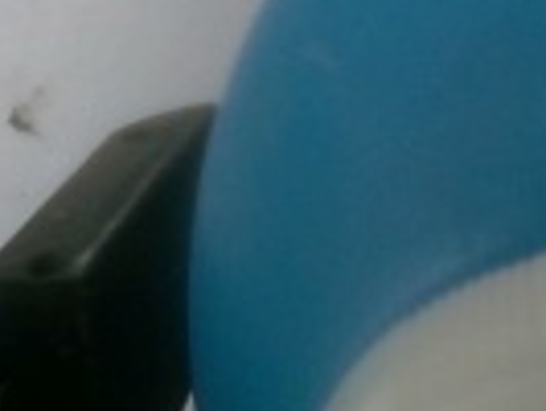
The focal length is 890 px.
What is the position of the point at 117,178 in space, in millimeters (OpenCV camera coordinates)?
(-15, -3, 92)

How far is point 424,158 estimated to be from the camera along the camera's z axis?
6.9 centimetres

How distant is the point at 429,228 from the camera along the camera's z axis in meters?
0.07

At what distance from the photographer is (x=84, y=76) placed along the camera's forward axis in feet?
0.75

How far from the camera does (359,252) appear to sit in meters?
0.07

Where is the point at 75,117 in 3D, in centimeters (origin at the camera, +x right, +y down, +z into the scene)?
(-4.7, -2.2, 23.1)

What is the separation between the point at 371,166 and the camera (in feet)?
0.23

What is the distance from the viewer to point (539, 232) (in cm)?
6.5

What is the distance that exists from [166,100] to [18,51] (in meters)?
0.04

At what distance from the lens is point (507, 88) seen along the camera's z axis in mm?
68

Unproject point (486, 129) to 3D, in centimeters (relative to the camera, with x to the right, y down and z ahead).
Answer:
(1.7, -0.6, 6.8)

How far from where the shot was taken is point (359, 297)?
2.76 inches

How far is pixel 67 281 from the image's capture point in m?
0.08
